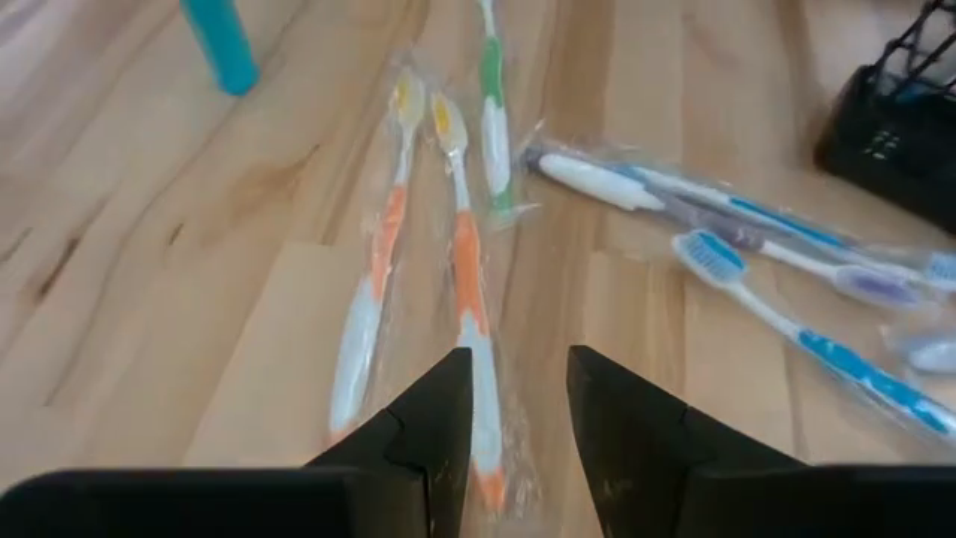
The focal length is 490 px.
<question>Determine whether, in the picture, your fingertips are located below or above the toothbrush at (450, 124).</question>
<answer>Below.</answer>
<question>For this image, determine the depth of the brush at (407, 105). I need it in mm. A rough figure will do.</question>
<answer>254mm.</answer>
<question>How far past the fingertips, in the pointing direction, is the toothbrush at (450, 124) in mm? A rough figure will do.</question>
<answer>166mm.</answer>
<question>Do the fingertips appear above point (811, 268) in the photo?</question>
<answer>No.</answer>
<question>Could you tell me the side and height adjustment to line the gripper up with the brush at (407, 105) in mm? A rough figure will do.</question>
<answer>50mm left, then 52mm up.</answer>
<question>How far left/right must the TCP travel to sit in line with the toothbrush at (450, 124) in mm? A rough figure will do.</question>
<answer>27mm left.</answer>
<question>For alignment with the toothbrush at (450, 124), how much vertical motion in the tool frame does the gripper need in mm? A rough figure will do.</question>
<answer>42mm up.</answer>
